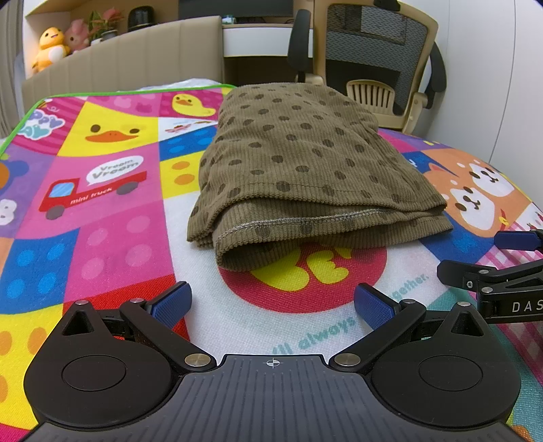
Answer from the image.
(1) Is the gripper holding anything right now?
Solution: No, the gripper's black jaws are empty.
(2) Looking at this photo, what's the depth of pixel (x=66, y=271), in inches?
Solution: Approx. 6.0 inches
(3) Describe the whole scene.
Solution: A brownish knitted item that looks like a beanie lies on a brightly patterned cloth or mat in pink, yellow, blue and white. Behind it are a beige padded edge and a chair with a dark mesh back, with a small yellow toy at the upper left. Black gripper parts show along the bottom and right of the view.
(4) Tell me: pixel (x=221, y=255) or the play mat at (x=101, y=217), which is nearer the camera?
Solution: Pixel (x=221, y=255)
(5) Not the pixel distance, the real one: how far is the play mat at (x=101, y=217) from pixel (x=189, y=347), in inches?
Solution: Approx. 8.2 inches
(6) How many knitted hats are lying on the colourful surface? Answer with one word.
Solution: One
